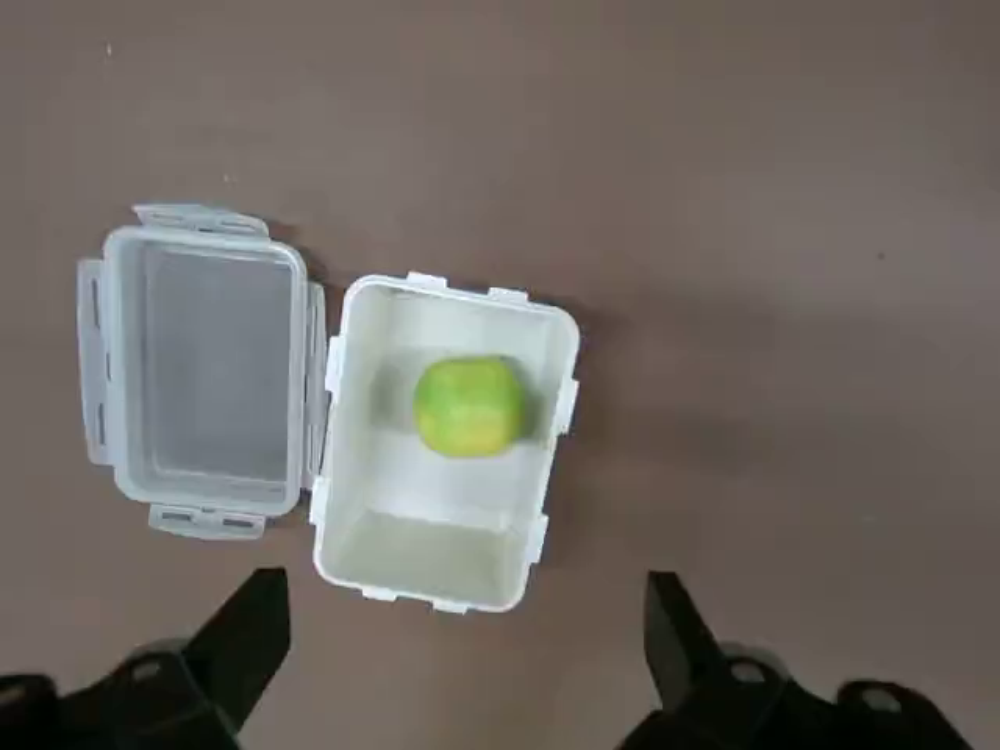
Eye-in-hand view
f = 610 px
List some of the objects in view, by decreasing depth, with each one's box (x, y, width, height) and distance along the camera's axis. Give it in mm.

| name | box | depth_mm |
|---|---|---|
| white plastic container | [78, 205, 502, 406] | 502 |
| clear plastic lid | [84, 206, 241, 310] | 489 |
| green apple | [414, 356, 113, 102] | 398 |

